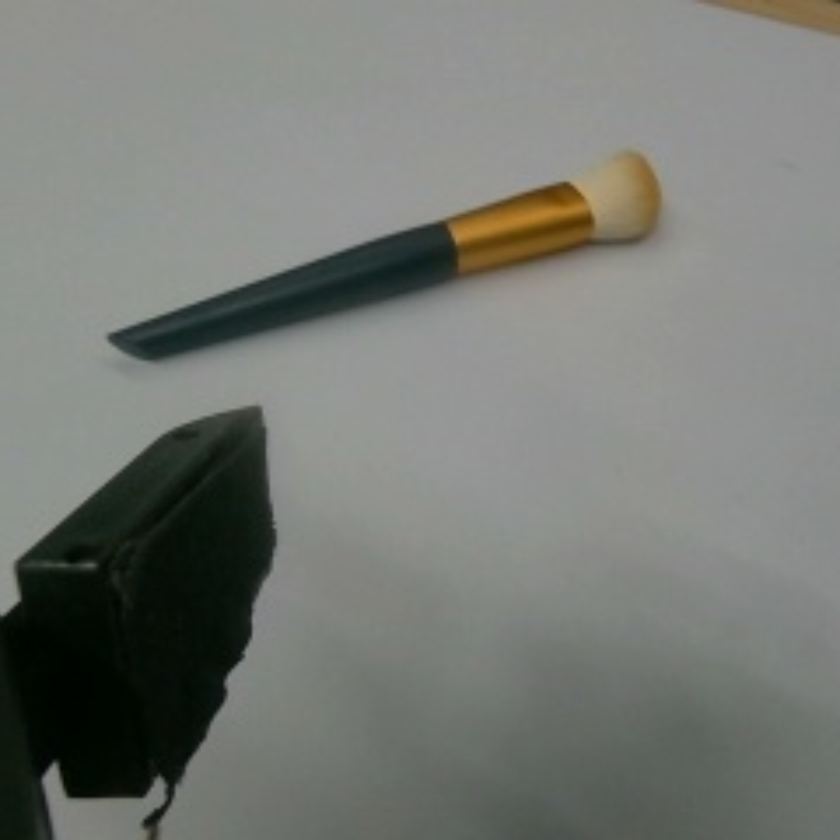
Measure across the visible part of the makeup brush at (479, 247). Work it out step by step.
Actual size ≈ 15.3 cm
Edge pixels: (182, 352), (657, 185)
Size in pixels = √((657 - 182)² + (352 - 185)²) = 504 px
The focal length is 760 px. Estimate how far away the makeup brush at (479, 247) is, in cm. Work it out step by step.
Distance from the camera = focal length · actual size / size in pixels = 760 · 15.3 / 504 = 23.1 cm
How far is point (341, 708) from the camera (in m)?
0.151
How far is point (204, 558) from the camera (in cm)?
7.8
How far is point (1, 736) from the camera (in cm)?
5.2
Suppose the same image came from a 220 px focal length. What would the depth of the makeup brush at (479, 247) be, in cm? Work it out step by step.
Distance from the camera = focal length · actual size / size in pixels = 220 · 15.3 / 504 = 6.7 cm
